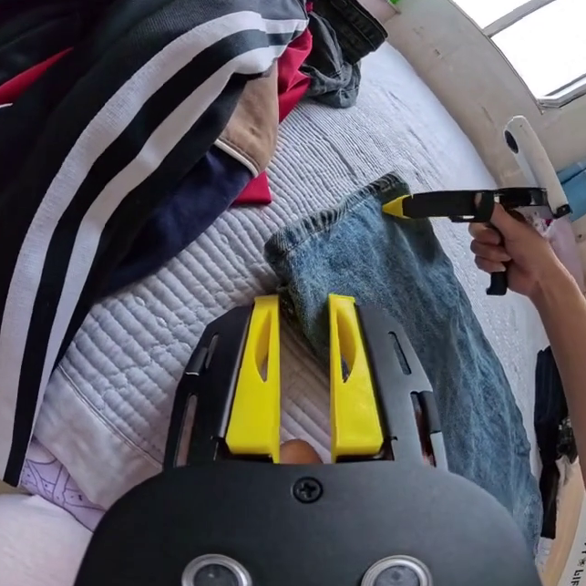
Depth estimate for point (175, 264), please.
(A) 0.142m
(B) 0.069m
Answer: (A)
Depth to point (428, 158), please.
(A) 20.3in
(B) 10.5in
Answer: (A)
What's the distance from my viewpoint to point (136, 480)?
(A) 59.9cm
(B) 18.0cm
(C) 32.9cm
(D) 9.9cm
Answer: (D)
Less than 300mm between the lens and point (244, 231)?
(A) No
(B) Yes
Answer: (B)
